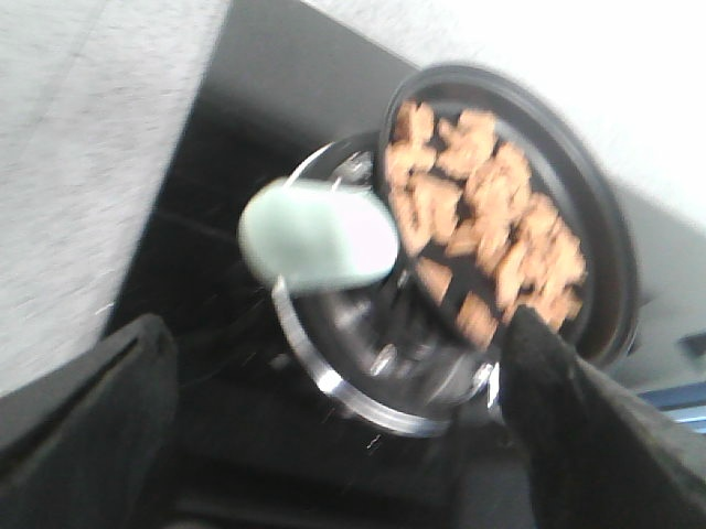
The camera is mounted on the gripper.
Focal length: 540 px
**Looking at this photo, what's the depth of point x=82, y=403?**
0.073 metres or so.

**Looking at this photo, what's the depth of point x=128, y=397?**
0.084 metres or so.

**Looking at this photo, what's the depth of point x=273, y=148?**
0.308 metres or so.

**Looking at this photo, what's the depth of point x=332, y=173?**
0.304 metres or so.

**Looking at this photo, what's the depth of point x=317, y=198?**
0.163 metres or so.

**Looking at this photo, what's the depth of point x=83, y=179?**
0.251 metres or so.

